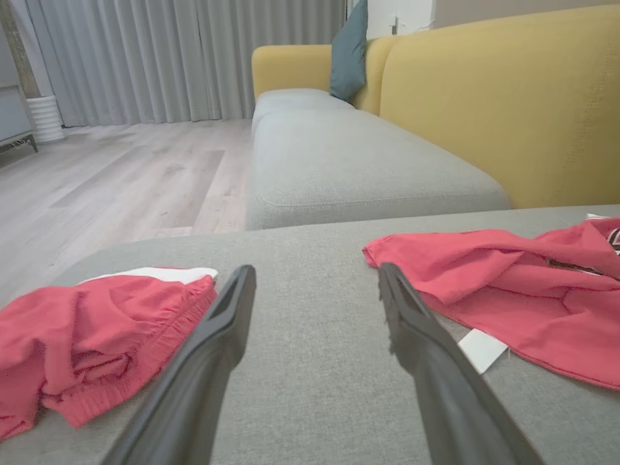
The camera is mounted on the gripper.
Q: In this picture, how far from the camera is the curtains @ (186, 59)?
Options: 3.30 m | 1.58 m
A: 3.30 m
Q: How far apart are the floor @ (96, 187) and the curtains @ (186, 59) in real space, point to point?
Options: 2.22 m | 10.54 m | 4.84 m
A: 2.22 m
Q: Between pixel (391, 201) and pixel (150, 223), what's the distance?
Options: 1.06 m | 1.62 m | 2.48 m
A: 1.06 m
Q: From where this photo was taken, how far away is the floor @ (96, 187)?
Options: 1.71 m | 0.90 m
A: 1.71 m
